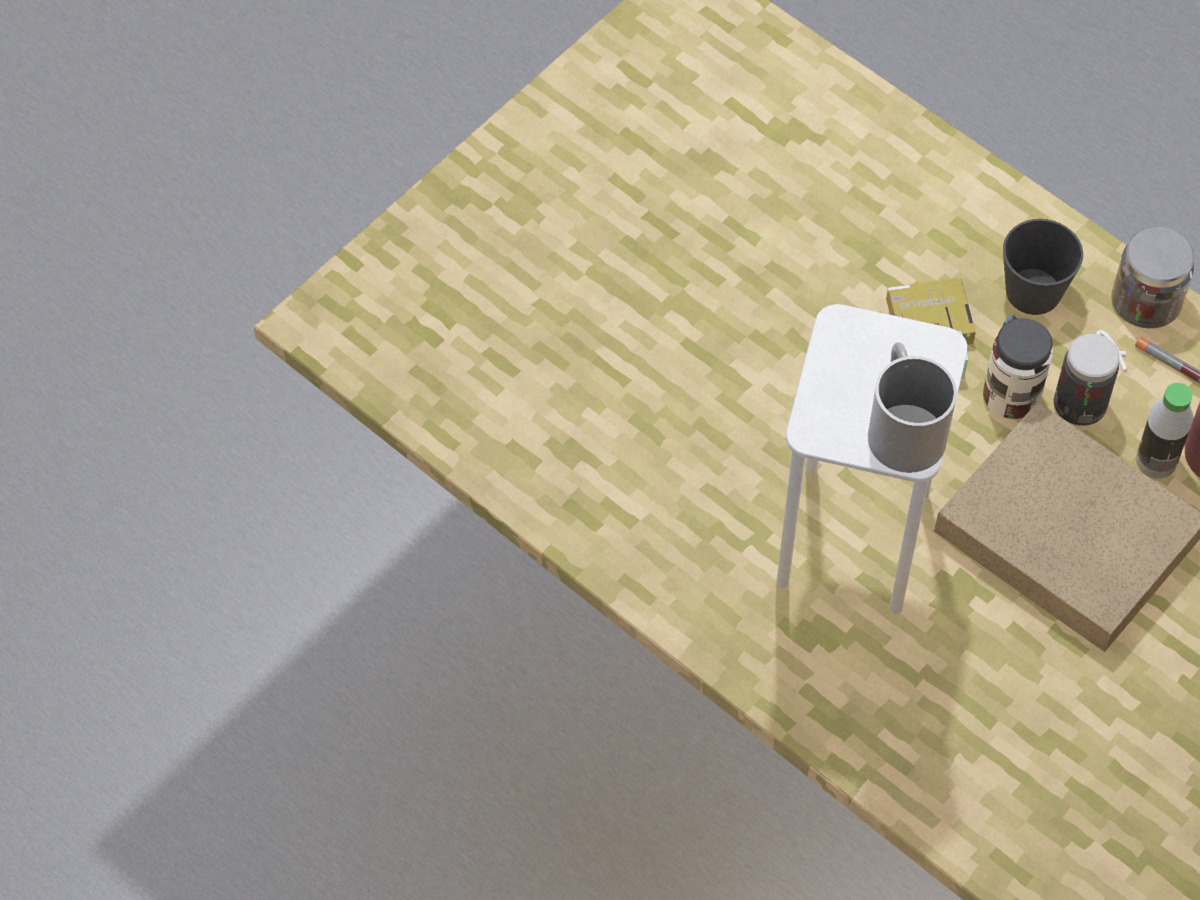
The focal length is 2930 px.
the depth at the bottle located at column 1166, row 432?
About 3.18 m

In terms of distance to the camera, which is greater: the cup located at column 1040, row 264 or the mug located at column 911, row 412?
The cup

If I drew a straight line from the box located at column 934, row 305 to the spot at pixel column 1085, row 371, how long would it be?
About 0.22 m

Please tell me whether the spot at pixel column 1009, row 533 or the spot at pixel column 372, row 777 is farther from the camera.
The spot at pixel column 372, row 777

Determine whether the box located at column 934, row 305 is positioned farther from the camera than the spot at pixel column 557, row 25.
Nope

